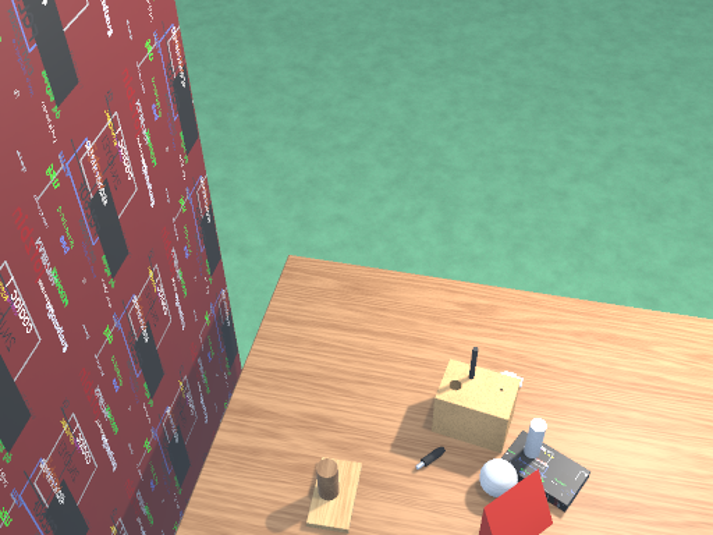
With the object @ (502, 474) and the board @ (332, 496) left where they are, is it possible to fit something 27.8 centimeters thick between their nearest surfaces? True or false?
False
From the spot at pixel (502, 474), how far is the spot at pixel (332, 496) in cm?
19.3
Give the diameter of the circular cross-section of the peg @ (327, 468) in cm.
2.4
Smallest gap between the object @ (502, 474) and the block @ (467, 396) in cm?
2.6
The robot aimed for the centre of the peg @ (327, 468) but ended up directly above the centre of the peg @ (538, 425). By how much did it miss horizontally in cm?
24.3
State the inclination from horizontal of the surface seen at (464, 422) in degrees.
90
